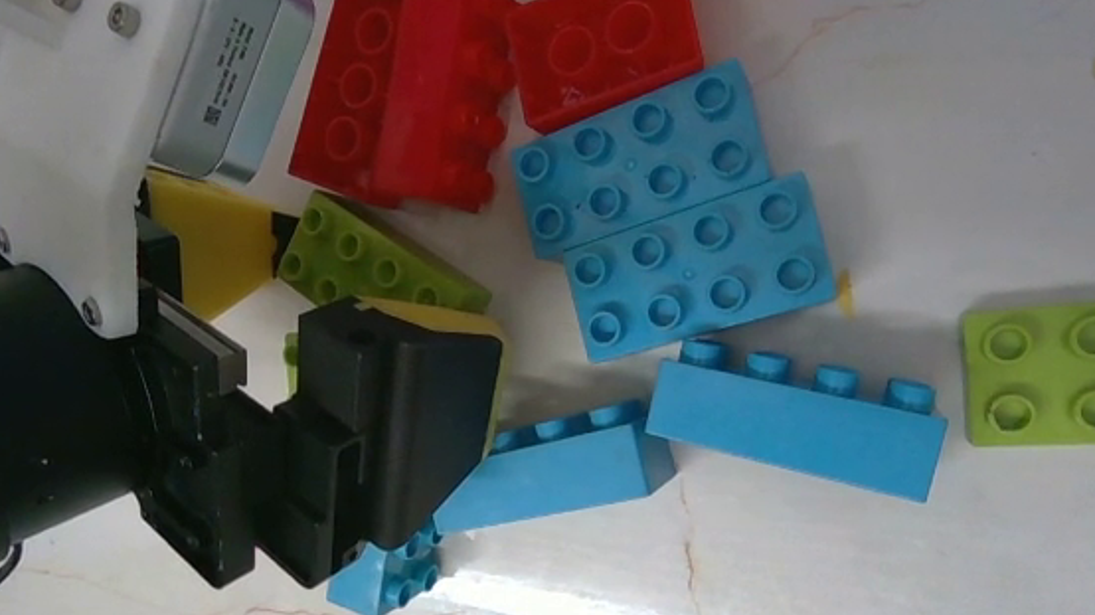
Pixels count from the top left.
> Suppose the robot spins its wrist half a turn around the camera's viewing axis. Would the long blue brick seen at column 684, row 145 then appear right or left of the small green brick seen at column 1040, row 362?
right
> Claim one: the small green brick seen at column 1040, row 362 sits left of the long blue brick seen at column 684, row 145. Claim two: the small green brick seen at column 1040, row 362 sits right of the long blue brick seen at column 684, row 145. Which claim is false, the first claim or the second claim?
the first claim
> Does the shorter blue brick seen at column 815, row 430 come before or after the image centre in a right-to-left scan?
before
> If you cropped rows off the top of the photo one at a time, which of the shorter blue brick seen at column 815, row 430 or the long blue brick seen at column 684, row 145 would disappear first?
the long blue brick
